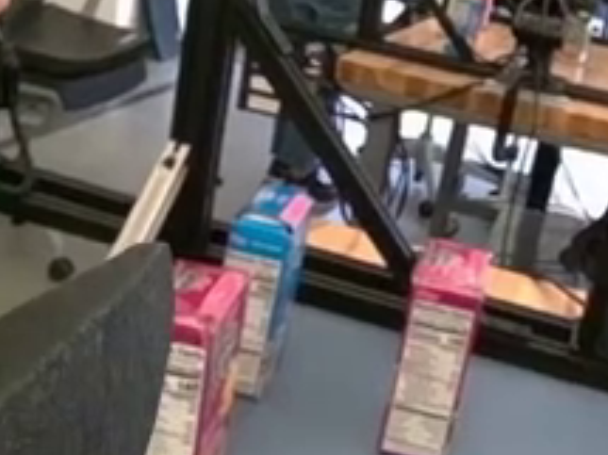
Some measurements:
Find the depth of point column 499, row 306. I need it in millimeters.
761 mm or so.
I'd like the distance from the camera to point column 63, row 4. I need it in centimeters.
Somewhere near 300.7 cm.
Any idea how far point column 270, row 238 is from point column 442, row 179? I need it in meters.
Approximately 2.504 m.
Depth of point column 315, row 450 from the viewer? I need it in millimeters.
The depth is 578 mm.
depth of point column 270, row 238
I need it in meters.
Somewhere near 0.579 m.
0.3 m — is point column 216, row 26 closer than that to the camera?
no
